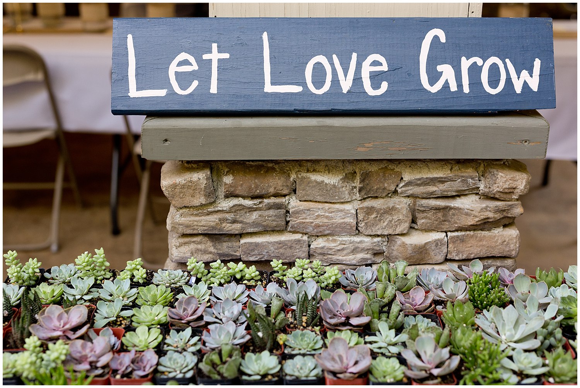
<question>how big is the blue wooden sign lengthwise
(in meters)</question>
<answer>0.578 meters</answer>
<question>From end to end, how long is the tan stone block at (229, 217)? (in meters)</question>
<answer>0.167 meters</answer>
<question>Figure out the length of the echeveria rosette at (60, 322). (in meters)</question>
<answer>0.070 meters</answer>
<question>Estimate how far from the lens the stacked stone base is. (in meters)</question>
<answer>1.119 meters</answer>
